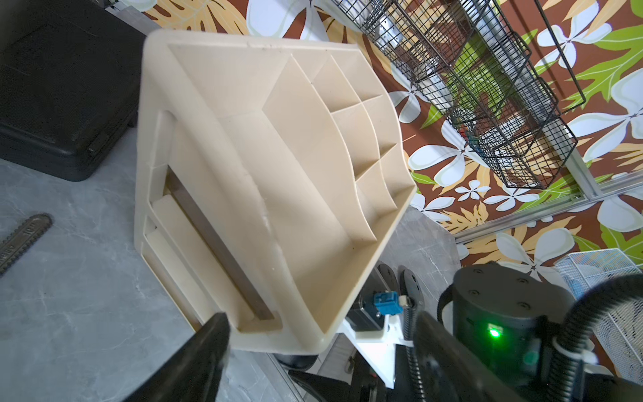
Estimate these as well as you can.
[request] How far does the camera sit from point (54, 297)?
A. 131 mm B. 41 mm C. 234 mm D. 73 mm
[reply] C
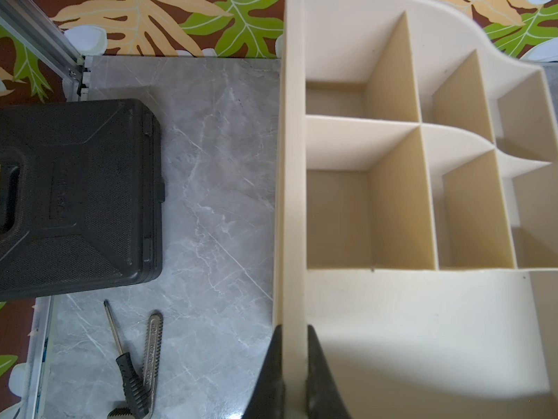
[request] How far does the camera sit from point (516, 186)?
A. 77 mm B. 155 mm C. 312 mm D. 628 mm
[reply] B
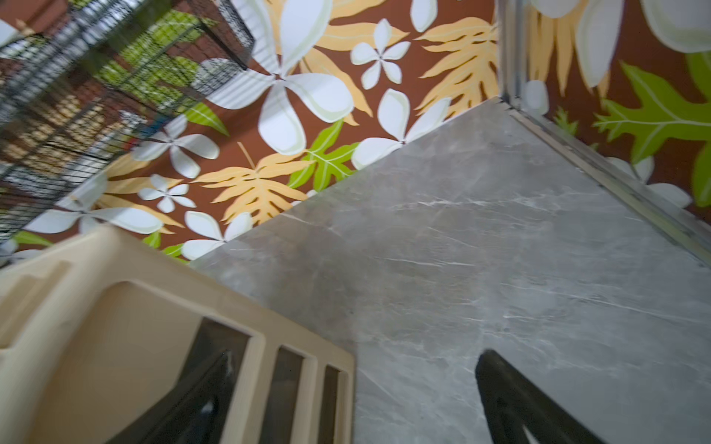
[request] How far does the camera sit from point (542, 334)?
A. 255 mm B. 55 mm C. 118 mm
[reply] A
